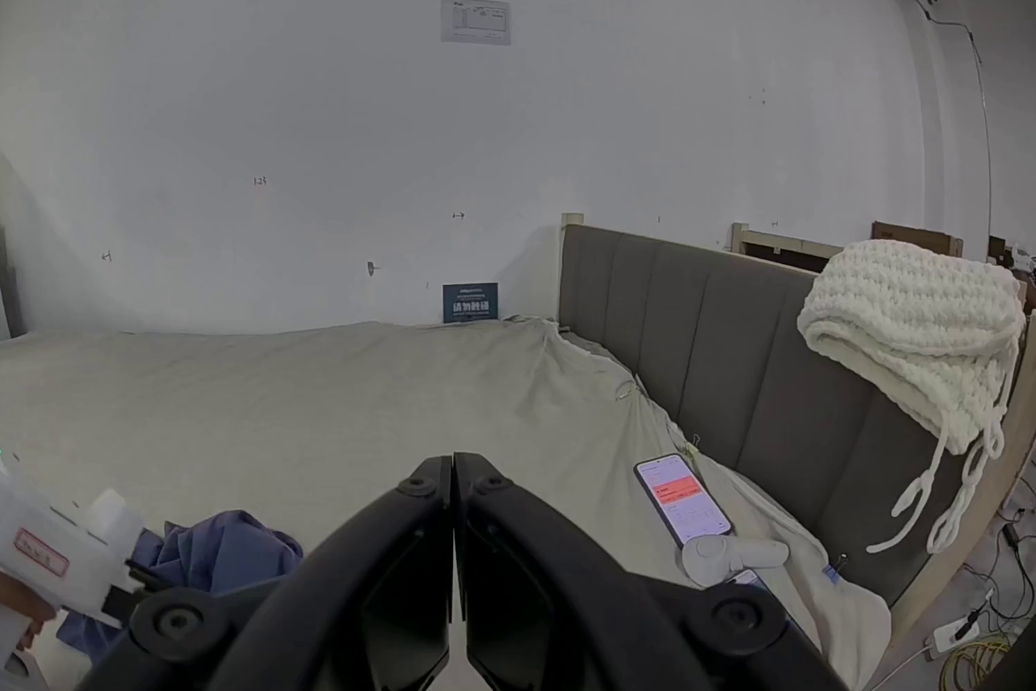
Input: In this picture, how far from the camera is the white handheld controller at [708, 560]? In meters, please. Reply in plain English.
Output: Somewhere near 0.306 metres.
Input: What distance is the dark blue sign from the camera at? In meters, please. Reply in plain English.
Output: It's about 1.258 metres away.
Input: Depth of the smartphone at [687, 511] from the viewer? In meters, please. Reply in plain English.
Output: It's roughly 0.398 metres from the lens.
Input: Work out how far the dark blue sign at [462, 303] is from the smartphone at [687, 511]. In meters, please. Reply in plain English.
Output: About 0.936 metres, straight-line.
